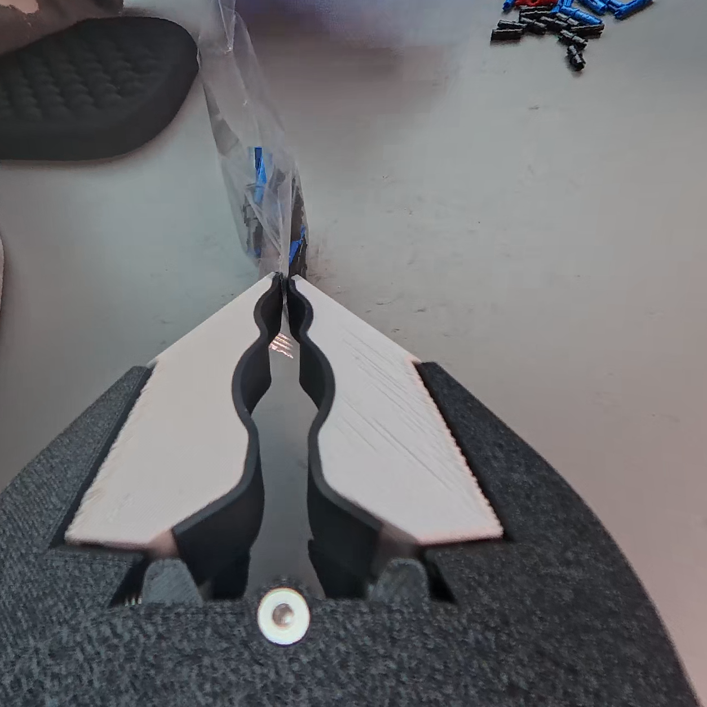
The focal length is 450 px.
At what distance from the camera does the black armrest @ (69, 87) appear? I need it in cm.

It's roughly 26.3 cm from the lens.

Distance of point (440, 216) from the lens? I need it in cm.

21.9 cm, roughly.

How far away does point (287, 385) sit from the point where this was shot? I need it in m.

I'd estimate 0.187 m.

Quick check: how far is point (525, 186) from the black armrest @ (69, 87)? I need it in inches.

approx 11.2 in

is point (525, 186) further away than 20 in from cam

nope

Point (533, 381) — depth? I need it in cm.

I'd estimate 18.2 cm.

